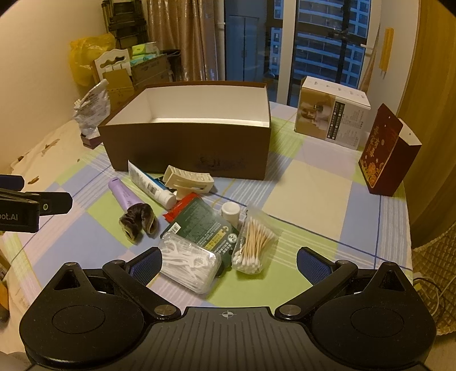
[request] Disregarding distance from the camera, which is smaller: the white printed carton near x=332, y=114 or the small white bottle near x=231, y=211?
A. the small white bottle
B. the white printed carton
[reply] A. the small white bottle
[request] From the camera's view, to reach the dark scrunchie near x=138, y=221, which way must the white printed carton near x=332, y=114 travel horizontally?
A. left
B. right
[reply] A. left
[request] Toward the small white bottle near x=231, y=211: must the white printed carton near x=332, y=114 shift left or right in the frame?
A. right
B. left
[reply] B. left
[request] Pretend the robot grabs the white printed carton near x=332, y=114 and brings it to the green packet near x=199, y=225. Does the gripper carry it left or right in the frame?
A. left
B. right
[reply] A. left
[request] Without touching the camera, which way should the dark red gift bag near x=388, y=151 be moved sideways so that it's centred horizontally in the frame?
A. left
B. right
[reply] A. left
